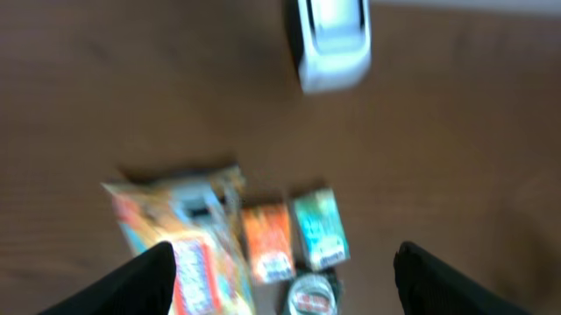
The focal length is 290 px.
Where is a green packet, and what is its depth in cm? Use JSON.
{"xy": [324, 240], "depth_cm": 33.0}
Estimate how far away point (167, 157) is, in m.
0.338
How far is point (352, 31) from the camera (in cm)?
33.9
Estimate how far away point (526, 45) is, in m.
0.502
